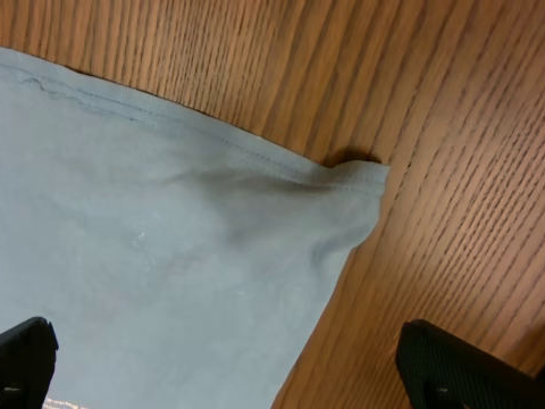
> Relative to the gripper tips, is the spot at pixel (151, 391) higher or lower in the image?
Lower
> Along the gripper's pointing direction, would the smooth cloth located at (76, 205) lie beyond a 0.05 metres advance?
Yep
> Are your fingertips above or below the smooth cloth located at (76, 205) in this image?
Below
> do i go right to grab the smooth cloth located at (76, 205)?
Nope
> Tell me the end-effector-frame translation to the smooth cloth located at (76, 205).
Left 0.090 metres, down 0.021 metres and forward 0.127 metres
